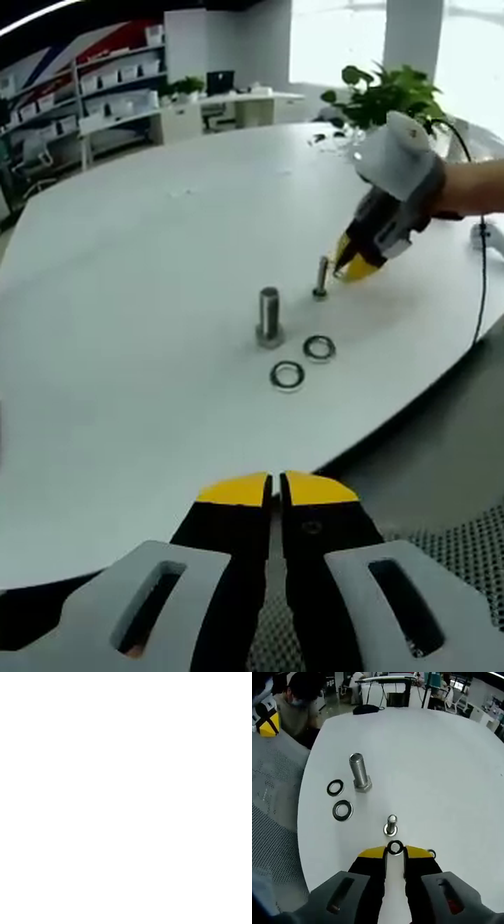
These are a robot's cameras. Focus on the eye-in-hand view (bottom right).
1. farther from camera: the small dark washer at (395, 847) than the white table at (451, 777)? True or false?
false
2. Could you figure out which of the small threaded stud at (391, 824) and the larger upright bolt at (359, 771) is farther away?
the larger upright bolt
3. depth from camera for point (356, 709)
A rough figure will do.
36 cm
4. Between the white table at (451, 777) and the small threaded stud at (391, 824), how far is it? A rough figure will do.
18 cm
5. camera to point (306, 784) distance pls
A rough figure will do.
21 cm
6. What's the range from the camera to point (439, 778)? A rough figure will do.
19 cm
